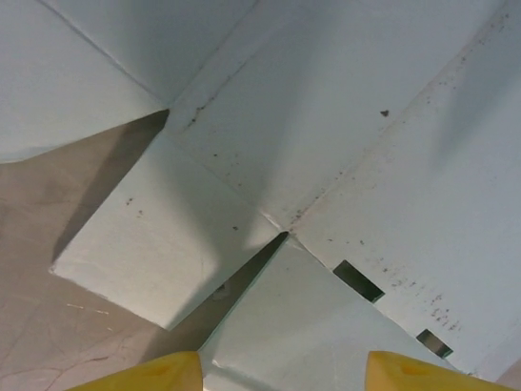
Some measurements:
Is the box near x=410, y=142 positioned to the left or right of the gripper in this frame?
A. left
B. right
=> B
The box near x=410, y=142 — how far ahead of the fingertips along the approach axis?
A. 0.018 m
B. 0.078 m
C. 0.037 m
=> C
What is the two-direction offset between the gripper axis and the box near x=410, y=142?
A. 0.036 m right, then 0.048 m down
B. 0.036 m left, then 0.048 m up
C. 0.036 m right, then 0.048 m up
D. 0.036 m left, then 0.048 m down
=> C
